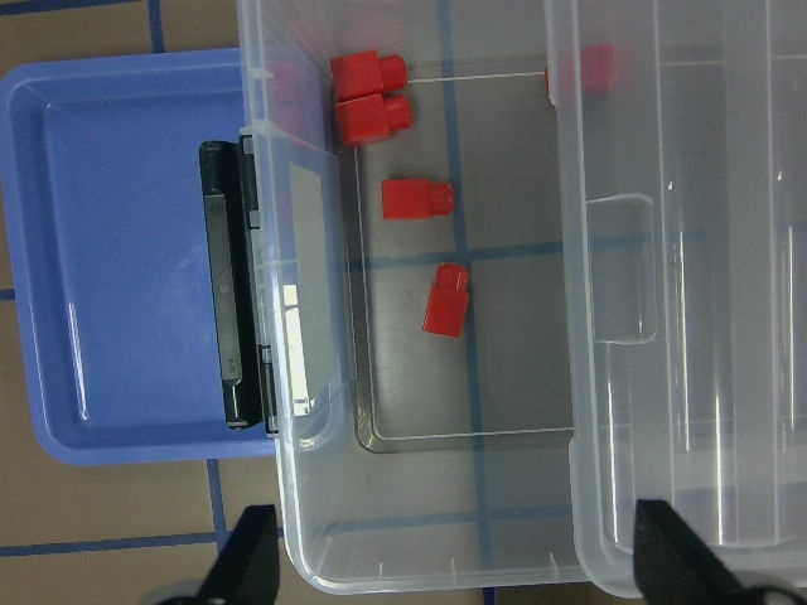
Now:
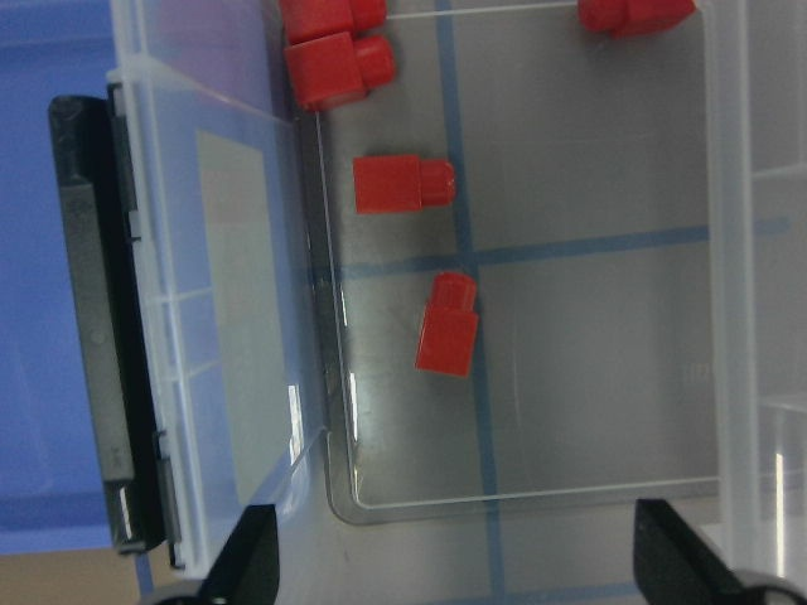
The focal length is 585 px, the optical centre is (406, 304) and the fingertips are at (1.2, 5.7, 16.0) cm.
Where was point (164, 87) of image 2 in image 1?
[275, 138]
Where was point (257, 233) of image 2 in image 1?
[317, 230]
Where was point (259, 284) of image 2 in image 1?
[318, 263]
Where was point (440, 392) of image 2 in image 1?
[440, 352]
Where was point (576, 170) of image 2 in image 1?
[542, 192]
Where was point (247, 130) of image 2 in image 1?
[313, 161]
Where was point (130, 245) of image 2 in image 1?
[247, 232]
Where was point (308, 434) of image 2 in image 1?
[343, 379]
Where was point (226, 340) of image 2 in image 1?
[302, 294]
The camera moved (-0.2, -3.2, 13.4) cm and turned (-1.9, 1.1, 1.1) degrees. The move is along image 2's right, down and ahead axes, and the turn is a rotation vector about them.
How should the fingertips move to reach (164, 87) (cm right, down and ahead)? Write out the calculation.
Same point in image 1: (275, 138)
Lens distortion: small
Without the rotation = (275, 138) rotated by (1.9, -1.1, -1.1) degrees = (258, 119)
Shift in x = 258 - 164 = 94 px
Pixels from centre = 258 - 406 = -148 px
Depth = (focal length * move right - pixels from centre * move ahead) / shift = (585 * (-0.2) - (-148) * 13.4) / 94 = (-117 - (-1983.2)) / 94 = 1866.2 / 94 = 19.9 cm
Right of the camera = (x - centre x) * depth / focal length = (164 - 406) * 19.9 / 585 = -8.2 cm
Down from the camera = (y - centre y) * depth / focal length = (87 - 304) * 19.9 / 585 = -7.4 cm
From the fingertips = (right, down, depth) - fingertips = (-8.2, -7.4, 19.9) - (1.2, 5.7, 16.0) = (-9.4, -13.1, 3.9) cm
Between the fingers? no
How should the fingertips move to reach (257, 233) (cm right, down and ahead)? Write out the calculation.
Same point in image 1: (317, 230)
Lens distortion: small
Without the rotation = (317, 230) rotated by (1.9, -1.1, -1.1) degrees = (303, 212)
Shift in x = 303 - 257 = 46 px
Pixels from centre = 303 - 406 = -103 px
Depth = (focal length * move right - pixels from centre * move ahead) / shift = (585 * (-0.2) - (-103) * 13.4) / 46 = (-117 - (-1380.2)) / 46 = 1263.2 / 46 = 27.5 cm
Right of the camera = (x - centre x) * depth / focal length = (257 - 406) * 27.5 / 585 = -7.0 cm
Down from the camera = (y - centre y) * depth / focal length = (233 - 304) * 27.5 / 585 = -3.3 cm
From the fingertips = (right, down, depth) - fingertips = (-7.0, -3.3, 27.5) - (1.2, 5.7, 16.0) = (-8.2, -9.0, 11.5) cm
Between the fingers? no
